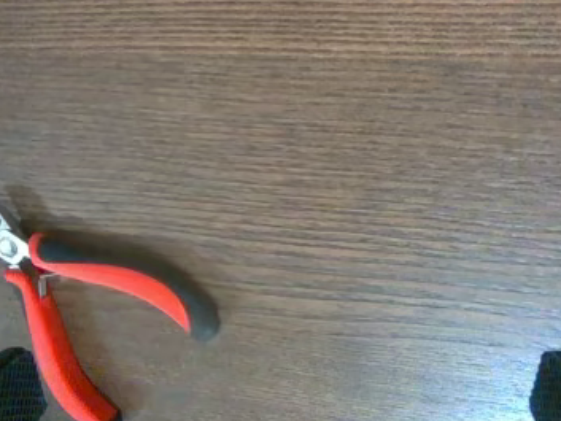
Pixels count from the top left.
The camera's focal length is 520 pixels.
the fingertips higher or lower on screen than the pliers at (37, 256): Lower.
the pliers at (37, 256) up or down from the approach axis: Down.
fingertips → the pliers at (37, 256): 5.7 inches.
